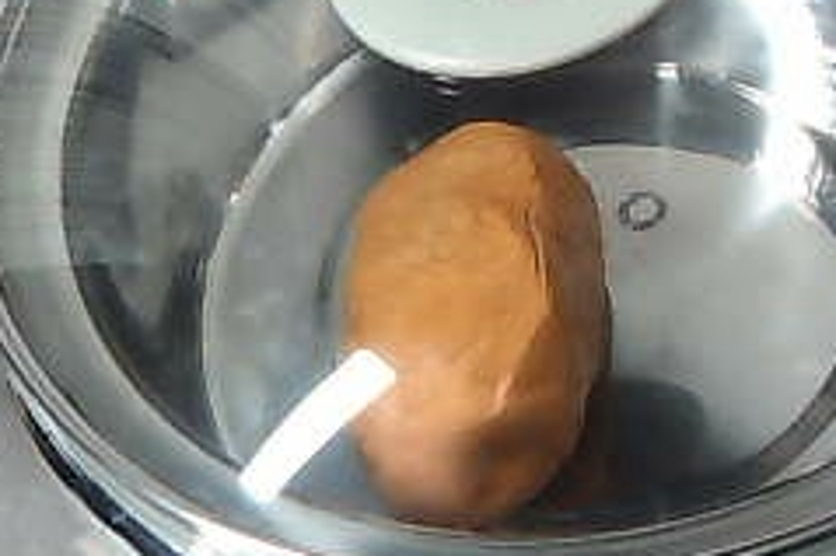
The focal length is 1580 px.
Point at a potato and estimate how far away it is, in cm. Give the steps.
Pixel: (473, 267)
Opposite edges: (348, 326), (606, 326)
Apparent size = 606 - 348 = 258 px
True size ≈ 5.6 cm
Distance from the camera = focal length * true size / apparent size = 1580 * 5.6 / 258 = 34.3 cm
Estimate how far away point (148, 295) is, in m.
0.376
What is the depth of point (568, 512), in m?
0.356
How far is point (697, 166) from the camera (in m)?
0.404
